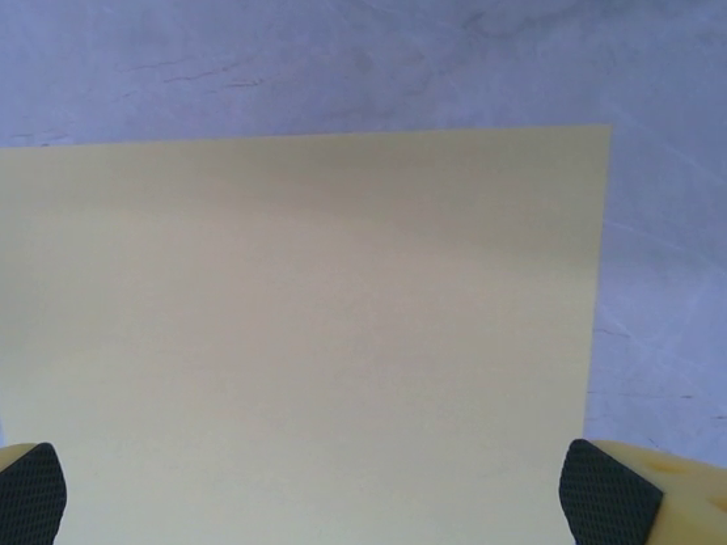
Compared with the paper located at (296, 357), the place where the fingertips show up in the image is lower.
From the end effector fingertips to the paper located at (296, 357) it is 3 inches.
